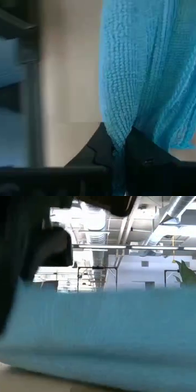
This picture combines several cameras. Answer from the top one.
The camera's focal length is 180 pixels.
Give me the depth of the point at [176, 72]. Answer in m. About 0.107 m
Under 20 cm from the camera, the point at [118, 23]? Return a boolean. True
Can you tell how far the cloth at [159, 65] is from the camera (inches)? About 4.2 in
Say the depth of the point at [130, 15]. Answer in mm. About 100 mm
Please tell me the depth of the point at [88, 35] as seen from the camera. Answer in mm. About 113 mm
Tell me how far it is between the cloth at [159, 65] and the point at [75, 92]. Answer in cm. About 5.5 cm
